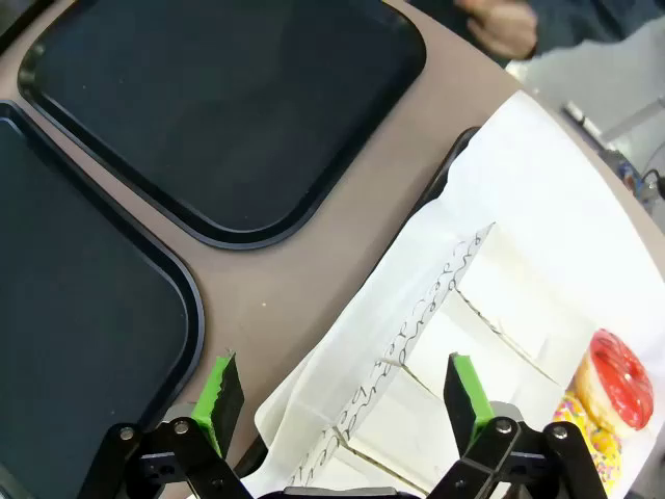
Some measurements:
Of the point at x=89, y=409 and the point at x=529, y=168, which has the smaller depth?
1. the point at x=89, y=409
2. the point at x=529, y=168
1
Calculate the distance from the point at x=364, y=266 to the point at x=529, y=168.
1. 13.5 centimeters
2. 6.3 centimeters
1
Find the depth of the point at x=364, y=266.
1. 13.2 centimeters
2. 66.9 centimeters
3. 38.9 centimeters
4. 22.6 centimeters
4
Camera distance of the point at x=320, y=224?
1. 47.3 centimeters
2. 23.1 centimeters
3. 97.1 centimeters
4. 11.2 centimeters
2
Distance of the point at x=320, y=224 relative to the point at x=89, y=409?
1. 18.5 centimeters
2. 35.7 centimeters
1
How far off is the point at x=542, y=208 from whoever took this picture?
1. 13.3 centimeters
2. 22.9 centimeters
2
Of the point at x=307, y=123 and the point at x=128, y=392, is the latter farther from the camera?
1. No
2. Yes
1
